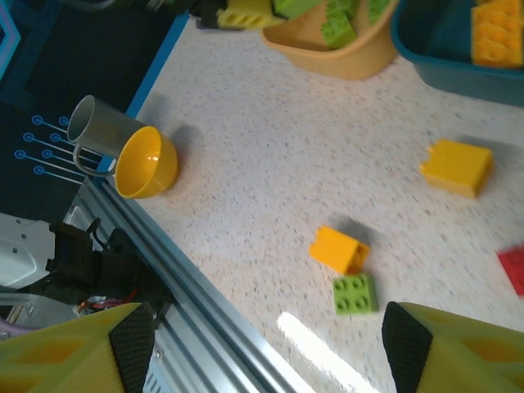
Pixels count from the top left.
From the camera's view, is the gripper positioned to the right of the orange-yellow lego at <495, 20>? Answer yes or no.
no
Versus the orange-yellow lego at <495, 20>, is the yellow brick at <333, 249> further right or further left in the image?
left
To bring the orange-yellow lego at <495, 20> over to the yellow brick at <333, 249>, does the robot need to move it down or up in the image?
down
